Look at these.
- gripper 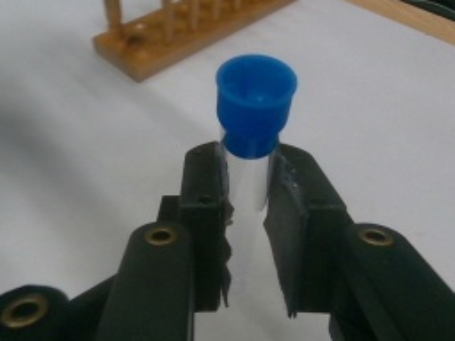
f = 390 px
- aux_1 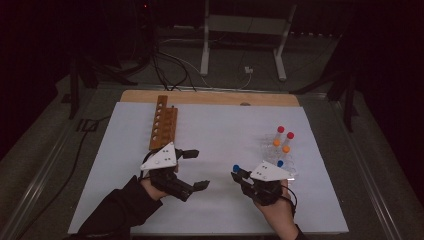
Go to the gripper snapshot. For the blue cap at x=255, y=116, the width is 13 mm.
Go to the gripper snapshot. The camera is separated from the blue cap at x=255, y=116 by 69 mm.
